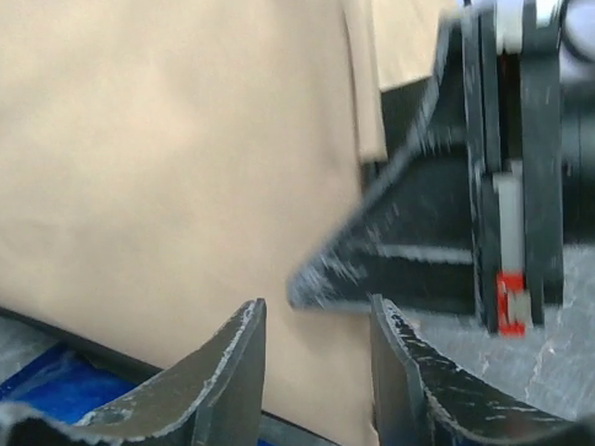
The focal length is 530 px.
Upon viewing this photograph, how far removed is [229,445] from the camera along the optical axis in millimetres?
86

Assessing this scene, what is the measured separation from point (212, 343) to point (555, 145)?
0.340 ft

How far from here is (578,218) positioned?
15.3 cm

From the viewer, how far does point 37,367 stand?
38.9 centimetres

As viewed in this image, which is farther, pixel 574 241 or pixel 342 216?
pixel 342 216

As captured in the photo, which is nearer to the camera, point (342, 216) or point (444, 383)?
point (444, 383)

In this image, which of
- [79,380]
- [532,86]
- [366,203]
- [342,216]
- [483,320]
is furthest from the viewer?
[79,380]

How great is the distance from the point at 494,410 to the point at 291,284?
0.148 meters

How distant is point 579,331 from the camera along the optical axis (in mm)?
459

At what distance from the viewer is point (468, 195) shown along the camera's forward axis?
169mm

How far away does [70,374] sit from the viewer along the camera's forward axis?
1.251ft

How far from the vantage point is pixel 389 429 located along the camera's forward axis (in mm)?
103

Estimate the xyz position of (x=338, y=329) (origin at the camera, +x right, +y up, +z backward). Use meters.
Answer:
(0.019, -0.048, -0.237)

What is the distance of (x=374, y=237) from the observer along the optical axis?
192 millimetres

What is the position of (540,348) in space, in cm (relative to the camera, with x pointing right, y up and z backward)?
(20.9, -10.8, -44.2)

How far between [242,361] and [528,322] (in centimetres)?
9.6

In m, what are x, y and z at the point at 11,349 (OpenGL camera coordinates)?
(-0.225, -0.100, -0.425)

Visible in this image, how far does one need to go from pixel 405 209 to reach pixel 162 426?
133 millimetres

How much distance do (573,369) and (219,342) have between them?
1.356 ft

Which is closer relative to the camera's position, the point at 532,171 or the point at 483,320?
the point at 532,171

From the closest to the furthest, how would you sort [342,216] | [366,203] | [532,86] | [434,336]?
[532,86] < [366,203] < [342,216] < [434,336]

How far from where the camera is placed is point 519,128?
157mm

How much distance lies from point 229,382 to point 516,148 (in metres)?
0.115
